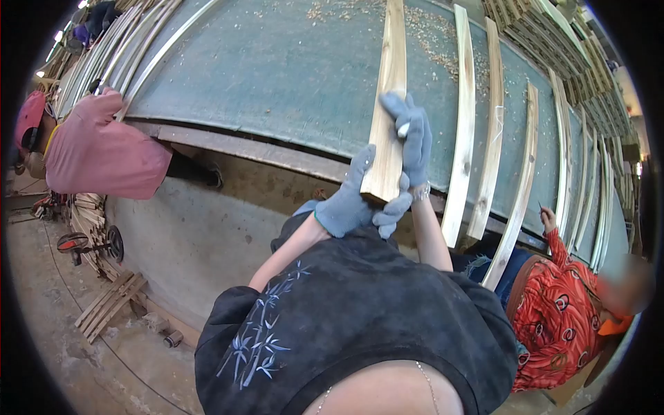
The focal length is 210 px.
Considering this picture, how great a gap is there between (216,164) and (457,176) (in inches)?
53.59

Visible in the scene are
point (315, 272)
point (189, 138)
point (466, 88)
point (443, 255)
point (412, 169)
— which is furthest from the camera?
point (189, 138)

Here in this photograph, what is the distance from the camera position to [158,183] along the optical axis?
658 millimetres

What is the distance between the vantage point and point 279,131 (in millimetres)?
525

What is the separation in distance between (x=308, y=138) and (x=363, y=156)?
32.3 centimetres

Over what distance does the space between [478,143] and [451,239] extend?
0.32 m

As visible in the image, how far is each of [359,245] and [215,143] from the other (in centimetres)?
52.0

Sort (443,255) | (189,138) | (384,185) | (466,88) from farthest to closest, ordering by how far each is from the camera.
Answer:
(189,138) → (466,88) → (443,255) → (384,185)

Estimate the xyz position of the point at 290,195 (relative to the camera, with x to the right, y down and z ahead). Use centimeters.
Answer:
(-25.7, -8.7, 130.9)

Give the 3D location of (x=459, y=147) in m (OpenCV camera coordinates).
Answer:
(0.356, -0.172, 0.497)

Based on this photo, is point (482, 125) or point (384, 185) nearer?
point (384, 185)

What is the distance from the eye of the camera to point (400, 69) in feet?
0.99

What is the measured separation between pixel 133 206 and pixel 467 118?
2.41 metres

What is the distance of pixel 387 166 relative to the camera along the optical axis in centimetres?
25.3

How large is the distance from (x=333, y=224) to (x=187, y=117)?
624 mm

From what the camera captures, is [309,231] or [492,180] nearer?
[309,231]

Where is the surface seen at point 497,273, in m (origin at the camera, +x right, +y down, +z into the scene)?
(0.498, 0.192, 0.477)

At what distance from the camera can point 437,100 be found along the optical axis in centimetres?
52.2

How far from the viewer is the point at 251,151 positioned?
543 millimetres

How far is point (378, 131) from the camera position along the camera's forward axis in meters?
0.25

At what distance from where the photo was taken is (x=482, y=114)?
0.52 metres

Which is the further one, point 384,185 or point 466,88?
point 466,88

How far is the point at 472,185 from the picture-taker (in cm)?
53.6
